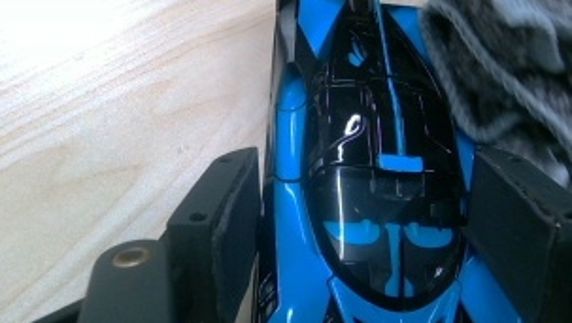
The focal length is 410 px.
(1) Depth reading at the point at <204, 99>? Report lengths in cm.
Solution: 15.1
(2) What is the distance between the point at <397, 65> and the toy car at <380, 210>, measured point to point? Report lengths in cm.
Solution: 4.8
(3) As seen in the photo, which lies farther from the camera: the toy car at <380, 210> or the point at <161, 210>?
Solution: point at <161, 210>
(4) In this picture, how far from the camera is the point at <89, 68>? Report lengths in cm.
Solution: 15.4
